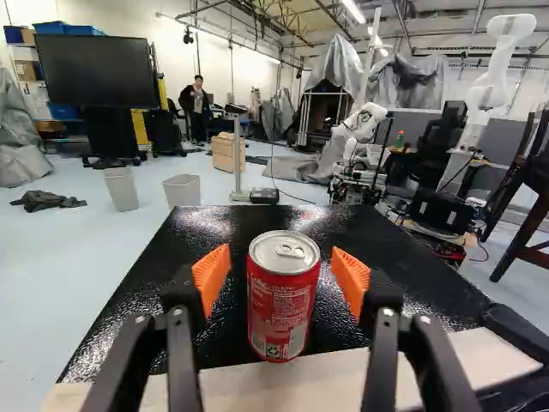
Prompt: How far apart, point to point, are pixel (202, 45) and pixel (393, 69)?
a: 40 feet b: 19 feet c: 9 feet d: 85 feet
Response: b

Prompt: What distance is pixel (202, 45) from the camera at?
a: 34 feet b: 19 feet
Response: b

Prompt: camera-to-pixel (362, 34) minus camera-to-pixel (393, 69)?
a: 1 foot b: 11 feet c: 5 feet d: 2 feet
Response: b

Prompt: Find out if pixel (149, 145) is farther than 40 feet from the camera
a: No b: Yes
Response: a

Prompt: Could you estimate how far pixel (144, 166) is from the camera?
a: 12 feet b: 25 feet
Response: a

